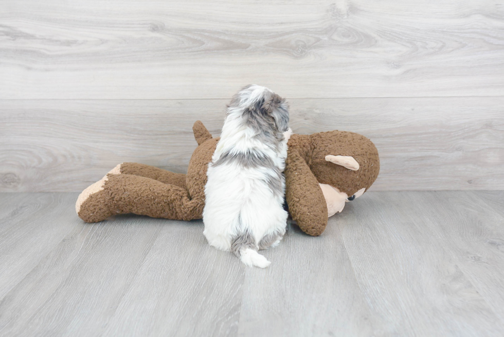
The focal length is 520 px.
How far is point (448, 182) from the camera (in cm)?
90.3
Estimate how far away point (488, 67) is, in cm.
84.6
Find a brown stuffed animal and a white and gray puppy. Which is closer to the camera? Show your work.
Brown stuffed animal: pixel (184, 195), depth ≈ 77.2 cm
White and gray puppy: pixel (249, 177), depth ≈ 69.1 cm
Depths: 69.1 < 77.2
Closer: white and gray puppy
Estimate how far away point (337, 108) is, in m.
0.861
